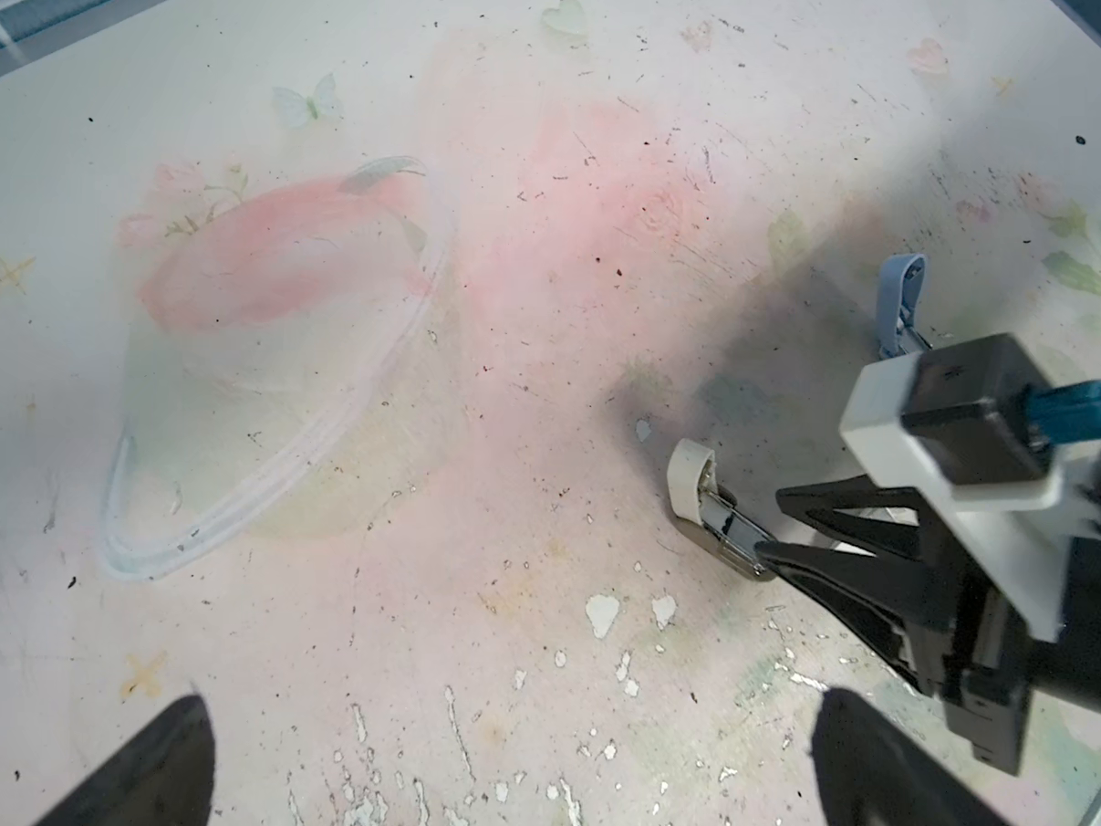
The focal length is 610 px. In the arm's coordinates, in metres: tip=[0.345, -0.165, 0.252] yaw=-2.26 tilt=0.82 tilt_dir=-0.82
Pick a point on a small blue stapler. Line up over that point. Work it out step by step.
Small blue stapler: at (899, 302)
Where the gripper would land: (438, 636)
Error right in the picture ≈ 0.266 m
Error up in the picture ≈ 0.170 m
Picture right, in the arm's axes = (cos(yaw), sin(yaw)) = (cos(-2.26), sin(-2.26)) = (-0.636, -0.772)
Picture up, in the arm's axes = (-sin(yaw), cos(yaw)) = (0.772, -0.636)
Move = error right × picture right + error up × picture up = 0.266 × (-0.636, -0.772) + 0.170 × (0.772, -0.636) = (-0.038, -0.313) m
Goal = tip + move = (0.345, -0.165) + (-0.038, -0.313) = (0.307, -0.478) m
Length of the move = √((-0.038)² + (-0.313)²) = 0.315 m
Lined up to begin with (within 0.02 m)? 0.315 ≥ 0.02, so no
